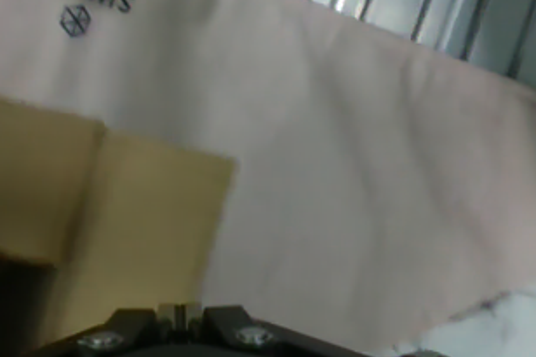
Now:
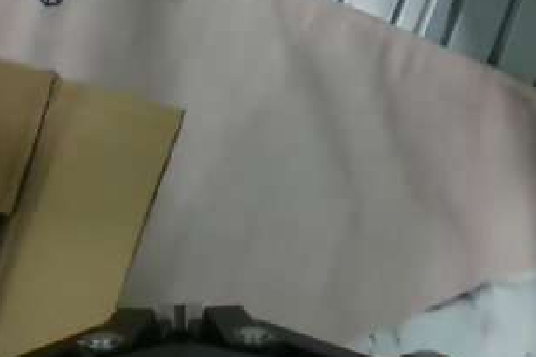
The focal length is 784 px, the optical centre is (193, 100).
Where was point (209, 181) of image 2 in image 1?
[236, 203]
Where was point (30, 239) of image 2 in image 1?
[81, 290]
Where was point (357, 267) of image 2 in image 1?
[382, 282]
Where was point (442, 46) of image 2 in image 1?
[463, 60]
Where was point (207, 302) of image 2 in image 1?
hidden
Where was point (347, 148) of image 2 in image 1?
[370, 165]
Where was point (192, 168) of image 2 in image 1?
hidden
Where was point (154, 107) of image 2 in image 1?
[202, 157]
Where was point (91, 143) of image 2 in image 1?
[140, 194]
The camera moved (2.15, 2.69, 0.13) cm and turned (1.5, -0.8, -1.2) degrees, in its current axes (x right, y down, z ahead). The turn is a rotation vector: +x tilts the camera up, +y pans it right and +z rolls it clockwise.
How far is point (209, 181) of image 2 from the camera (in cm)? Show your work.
Same point in image 1: (236, 203)
Lens distortion: small
Without the rotation = (236, 203) rotated by (-1.5, 0.8, 1.2) degrees = (245, 225)
Parallax in y = 225 − 181 = 44 px
Pixels from centre = 225 − 100 = 125 px
Depth = (focal length × move down − pixels from centre × move ahead) ÷ parallax = (784 × 2.69 − 125 × 0.13) ÷ 44 = (2108.96 − 16.25) ÷ 44 = 2092.71 ÷ 44 = 47.6 cm
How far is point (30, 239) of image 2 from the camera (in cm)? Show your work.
Same point in image 1: (81, 290)
Lens distortion: small
Without the rotation = (81, 290) rotated by (-1.5, 0.8, 1.2) degrees = (87, 309)
Parallax in y = 309 − 239 = 70 px
Pixels from centre = 309 − 100 = 209 px
Depth = (focal length × move down − pixels from centre × move ahead) ÷ parallax = (784 × 2.69 − 209 × 0.13) ÷ 70 = (2108.96 − 27.17) ÷ 70 = 2081.79 ÷ 70 = 29.7 cm
